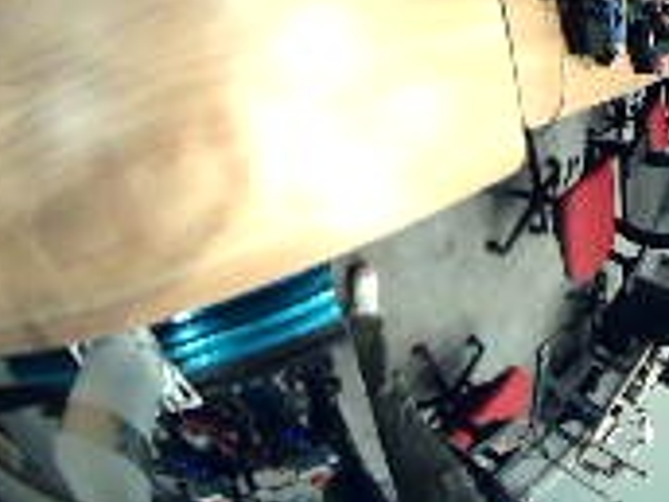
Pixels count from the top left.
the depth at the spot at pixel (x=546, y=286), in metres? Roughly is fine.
1.69 metres
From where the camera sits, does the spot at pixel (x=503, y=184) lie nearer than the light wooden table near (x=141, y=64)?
nope
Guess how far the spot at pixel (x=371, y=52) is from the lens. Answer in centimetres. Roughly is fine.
22 centimetres
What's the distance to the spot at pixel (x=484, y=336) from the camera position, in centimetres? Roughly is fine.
164 centimetres
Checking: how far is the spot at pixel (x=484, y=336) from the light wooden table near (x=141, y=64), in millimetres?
1892 millimetres
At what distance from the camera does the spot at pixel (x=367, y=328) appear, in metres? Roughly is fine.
1.09 metres
